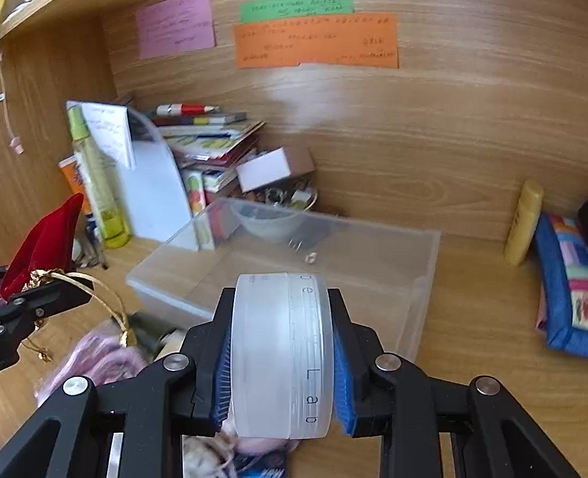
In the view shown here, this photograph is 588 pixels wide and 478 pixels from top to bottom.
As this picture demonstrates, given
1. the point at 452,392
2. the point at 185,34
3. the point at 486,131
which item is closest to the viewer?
the point at 452,392

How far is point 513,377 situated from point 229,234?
36.4 cm

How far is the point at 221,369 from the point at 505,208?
1.337 feet

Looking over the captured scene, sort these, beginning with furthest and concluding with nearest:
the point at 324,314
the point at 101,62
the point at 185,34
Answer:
the point at 101,62
the point at 185,34
the point at 324,314

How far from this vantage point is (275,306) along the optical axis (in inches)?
4.00

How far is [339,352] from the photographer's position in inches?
3.46

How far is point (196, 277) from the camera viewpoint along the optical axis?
376 mm

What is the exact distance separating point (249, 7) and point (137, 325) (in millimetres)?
383

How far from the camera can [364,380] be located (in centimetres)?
7.4

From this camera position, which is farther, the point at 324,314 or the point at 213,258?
the point at 213,258

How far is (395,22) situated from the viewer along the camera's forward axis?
0.294 m

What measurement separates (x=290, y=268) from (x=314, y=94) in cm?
21.4

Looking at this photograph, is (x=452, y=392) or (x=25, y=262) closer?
(x=452, y=392)

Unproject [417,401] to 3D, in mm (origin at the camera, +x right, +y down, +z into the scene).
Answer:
(27, 36, 64)

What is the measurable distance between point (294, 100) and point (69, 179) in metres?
0.364

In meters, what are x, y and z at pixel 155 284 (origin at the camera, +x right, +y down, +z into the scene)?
(-0.140, 0.048, 0.319)

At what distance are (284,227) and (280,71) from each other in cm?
19.6

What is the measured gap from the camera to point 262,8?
33.4 centimetres

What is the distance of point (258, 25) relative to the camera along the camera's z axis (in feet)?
1.149

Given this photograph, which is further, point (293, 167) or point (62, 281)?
point (293, 167)

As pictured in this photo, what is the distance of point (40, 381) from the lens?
25.7 cm

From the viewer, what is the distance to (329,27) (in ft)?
1.061

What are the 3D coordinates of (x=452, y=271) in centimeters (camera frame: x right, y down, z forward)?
(18.5, 4.0, 36.0)
